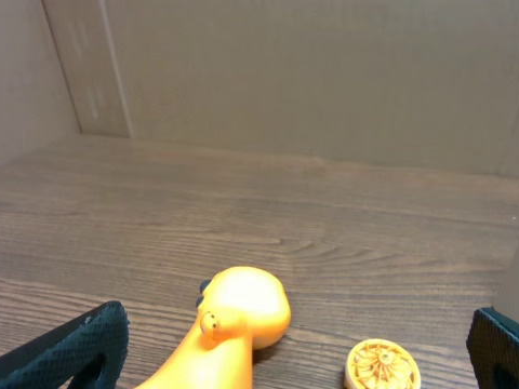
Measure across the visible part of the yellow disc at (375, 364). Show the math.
True size ~ 4.9 cm
Edges: (346, 364), (415, 364)
Size in pixels = 415 - 346 = 69 px
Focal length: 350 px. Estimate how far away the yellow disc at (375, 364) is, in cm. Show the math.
Distance = focal length * true size / size in pixels = 350 * 4.9 / 69 = 24.9 cm
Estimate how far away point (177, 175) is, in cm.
54.2
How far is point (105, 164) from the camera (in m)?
0.568
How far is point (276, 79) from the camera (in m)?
0.563
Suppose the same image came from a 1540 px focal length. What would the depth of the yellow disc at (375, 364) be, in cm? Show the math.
Distance = focal length * true size / size in pixels = 1540 * 4.9 / 69 = 109.4 cm
